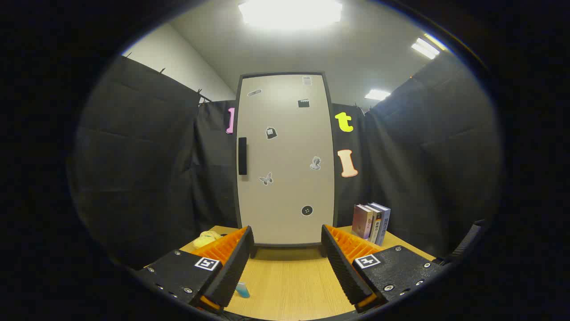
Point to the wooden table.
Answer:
[289,281]

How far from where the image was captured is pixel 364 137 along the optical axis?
126.1 cm

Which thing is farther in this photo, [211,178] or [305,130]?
[211,178]

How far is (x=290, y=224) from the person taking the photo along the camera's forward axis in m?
0.495

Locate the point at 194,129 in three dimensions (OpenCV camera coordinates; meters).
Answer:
(-0.894, -0.395, 1.135)

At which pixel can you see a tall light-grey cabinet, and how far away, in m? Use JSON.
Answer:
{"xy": [285, 161], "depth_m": 0.496}

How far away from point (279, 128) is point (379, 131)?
1.034 metres

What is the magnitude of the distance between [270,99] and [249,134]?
17.9 cm

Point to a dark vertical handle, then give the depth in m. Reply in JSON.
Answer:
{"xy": [242, 156], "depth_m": 0.475}

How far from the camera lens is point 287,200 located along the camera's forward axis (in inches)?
19.52

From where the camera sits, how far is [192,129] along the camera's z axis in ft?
3.751

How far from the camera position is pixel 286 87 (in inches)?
19.59

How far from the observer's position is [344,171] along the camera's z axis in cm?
122.6

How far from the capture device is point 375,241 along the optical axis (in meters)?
0.493

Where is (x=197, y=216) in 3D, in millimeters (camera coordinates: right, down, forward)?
(-812, 506, 1043)

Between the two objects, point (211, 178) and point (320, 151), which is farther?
point (211, 178)

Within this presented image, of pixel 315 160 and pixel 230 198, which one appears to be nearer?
pixel 315 160

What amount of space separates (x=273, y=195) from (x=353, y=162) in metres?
0.995

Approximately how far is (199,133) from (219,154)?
0.308 meters

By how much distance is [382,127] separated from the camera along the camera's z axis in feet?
3.439
